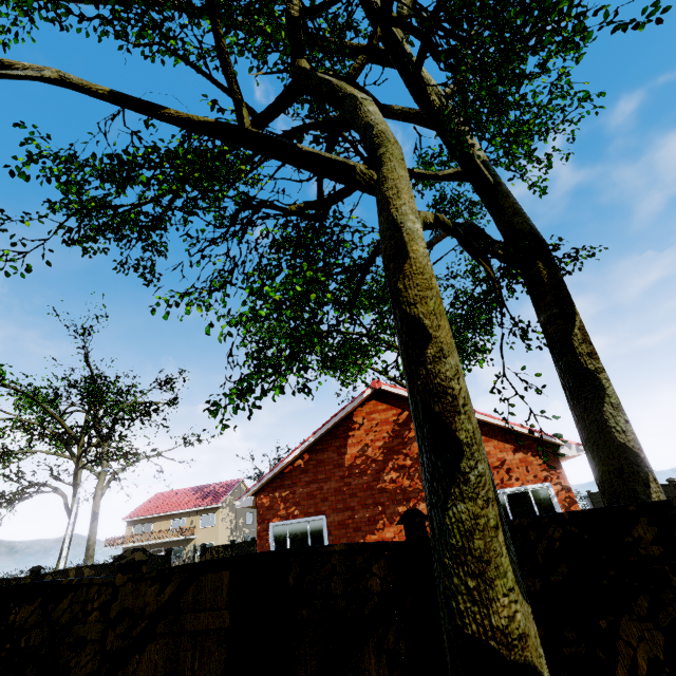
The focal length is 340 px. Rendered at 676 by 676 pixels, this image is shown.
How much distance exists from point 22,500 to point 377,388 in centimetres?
3458

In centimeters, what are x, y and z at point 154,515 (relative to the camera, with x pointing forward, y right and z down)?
(4153, -2252, 2187)

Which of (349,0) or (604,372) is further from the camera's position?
(349,0)

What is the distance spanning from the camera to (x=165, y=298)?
344 inches

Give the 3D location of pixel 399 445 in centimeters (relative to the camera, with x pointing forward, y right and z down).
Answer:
(1162, 212, 368)

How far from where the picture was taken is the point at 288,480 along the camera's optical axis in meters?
12.0

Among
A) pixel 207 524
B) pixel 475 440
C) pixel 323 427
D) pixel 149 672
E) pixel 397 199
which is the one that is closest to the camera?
pixel 475 440

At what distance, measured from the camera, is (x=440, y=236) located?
463 inches

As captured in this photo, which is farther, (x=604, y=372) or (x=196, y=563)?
(x=604, y=372)

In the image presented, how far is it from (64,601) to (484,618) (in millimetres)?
4558

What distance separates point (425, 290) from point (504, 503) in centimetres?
1041

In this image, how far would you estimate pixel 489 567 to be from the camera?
1588 millimetres

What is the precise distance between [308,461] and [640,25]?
12.5 metres

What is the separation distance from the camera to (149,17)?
614 centimetres

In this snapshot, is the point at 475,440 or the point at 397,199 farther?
the point at 397,199

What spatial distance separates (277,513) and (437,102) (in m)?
13.0

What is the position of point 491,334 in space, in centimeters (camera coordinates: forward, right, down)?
(670, 305, -7)

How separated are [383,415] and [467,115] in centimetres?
915

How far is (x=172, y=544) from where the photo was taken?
4009 centimetres

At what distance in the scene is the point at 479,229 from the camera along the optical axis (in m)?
9.32

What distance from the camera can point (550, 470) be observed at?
33.5 ft

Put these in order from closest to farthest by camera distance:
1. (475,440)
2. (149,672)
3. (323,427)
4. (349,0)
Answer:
(475,440) → (149,672) → (323,427) → (349,0)

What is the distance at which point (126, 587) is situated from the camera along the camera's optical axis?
352cm
